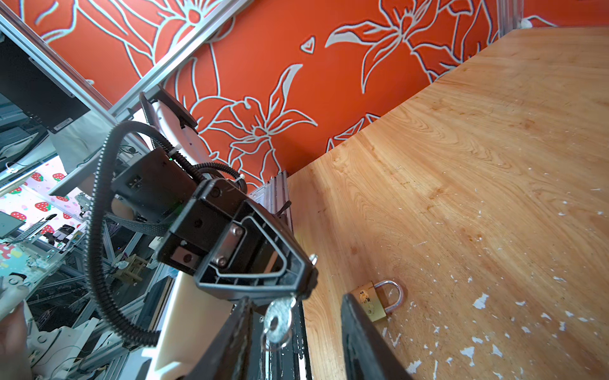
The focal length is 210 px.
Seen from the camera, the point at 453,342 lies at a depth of 24 centimeters.
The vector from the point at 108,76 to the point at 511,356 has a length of 89 centimeters.
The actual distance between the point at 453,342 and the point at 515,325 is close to 6 centimeters.
